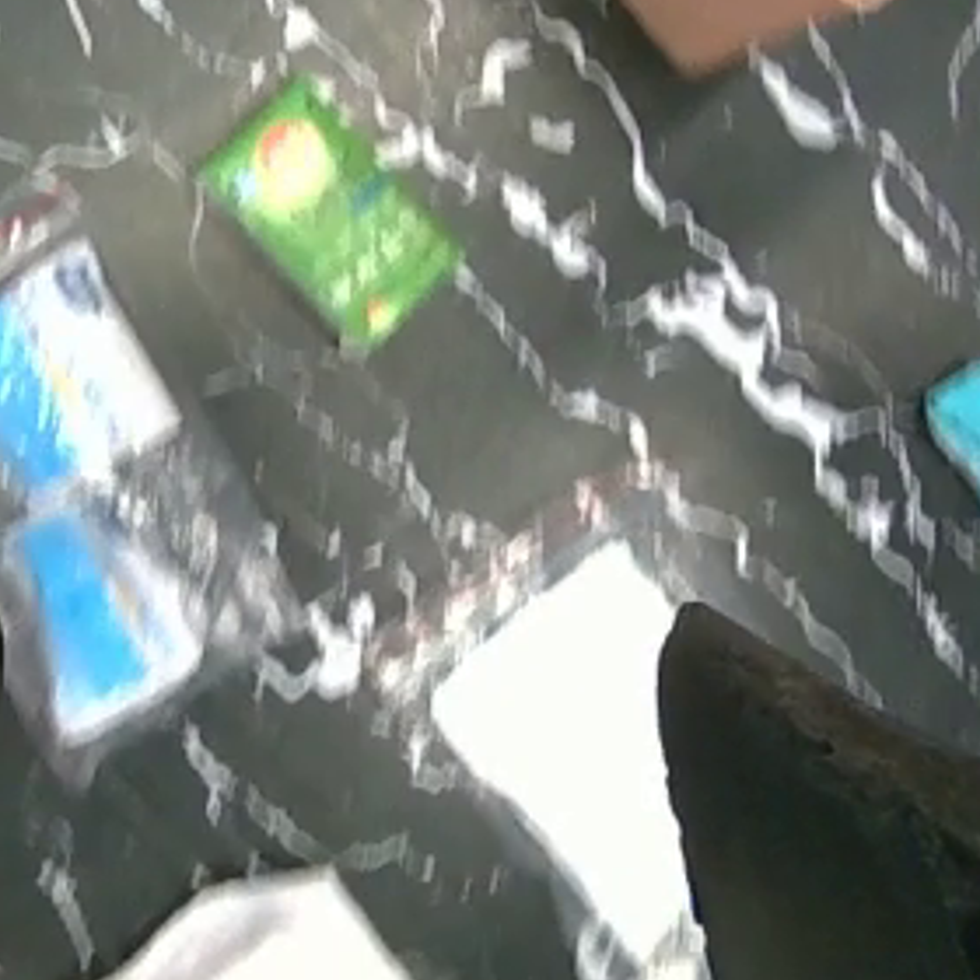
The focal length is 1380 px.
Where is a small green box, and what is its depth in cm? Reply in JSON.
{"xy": [309, 190], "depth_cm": 31.7}
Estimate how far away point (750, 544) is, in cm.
35.8
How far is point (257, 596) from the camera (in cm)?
34.4
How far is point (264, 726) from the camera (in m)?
0.350
